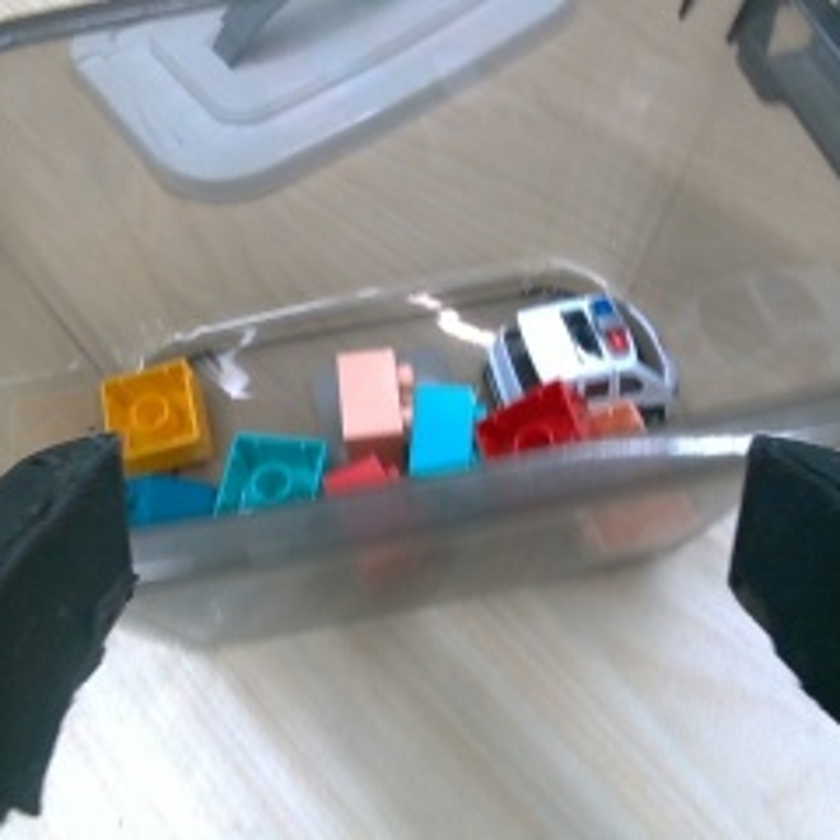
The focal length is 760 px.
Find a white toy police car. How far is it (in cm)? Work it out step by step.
Location: (582, 341)
Edge pixels: (493, 344), (671, 361)
Apparent span = sqrt((671 - 493)^2 + (361 - 344)^2) = 179 px
Real span ≈ 6.1 cm
Depth = focal length * real span / apparent span = 760 * 6.1 / 179 = 25.9 cm
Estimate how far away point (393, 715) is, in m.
0.234
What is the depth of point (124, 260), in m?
0.271
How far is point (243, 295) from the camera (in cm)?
30.8
